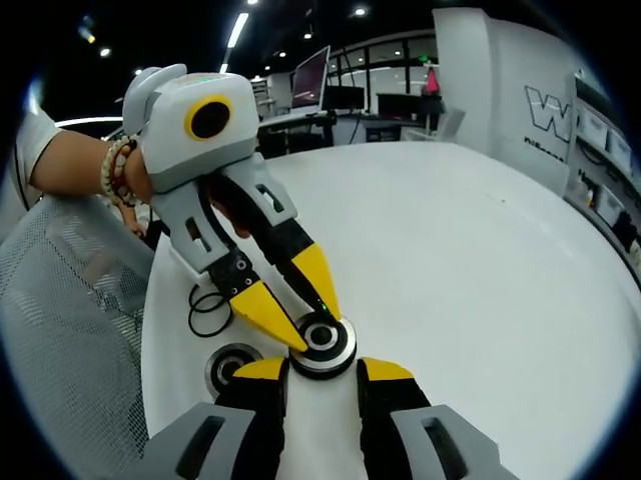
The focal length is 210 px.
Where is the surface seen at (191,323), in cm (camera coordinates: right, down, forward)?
(-11.2, 6.0, 14.9)

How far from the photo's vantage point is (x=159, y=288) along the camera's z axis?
0.181m

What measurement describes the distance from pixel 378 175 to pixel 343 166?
8.9cm

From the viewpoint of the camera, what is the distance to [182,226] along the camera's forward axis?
0.334 ft

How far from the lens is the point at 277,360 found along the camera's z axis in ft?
0.335

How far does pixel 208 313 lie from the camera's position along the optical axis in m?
0.157

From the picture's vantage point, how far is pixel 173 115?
0.227 feet

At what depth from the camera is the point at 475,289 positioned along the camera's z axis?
0.522 feet

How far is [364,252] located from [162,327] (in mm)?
209

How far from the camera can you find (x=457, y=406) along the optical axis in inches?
3.46

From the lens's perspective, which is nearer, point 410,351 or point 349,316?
point 410,351

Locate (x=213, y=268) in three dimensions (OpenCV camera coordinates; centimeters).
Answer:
(-5.8, 0.8, 10.2)

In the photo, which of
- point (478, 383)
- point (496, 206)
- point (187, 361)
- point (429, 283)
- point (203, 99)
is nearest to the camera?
point (203, 99)

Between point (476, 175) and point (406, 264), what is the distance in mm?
446

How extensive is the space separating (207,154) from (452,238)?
0.254m

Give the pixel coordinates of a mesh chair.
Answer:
(70, 301)

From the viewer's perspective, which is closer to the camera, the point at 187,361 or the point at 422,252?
the point at 187,361

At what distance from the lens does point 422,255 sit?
0.200 m
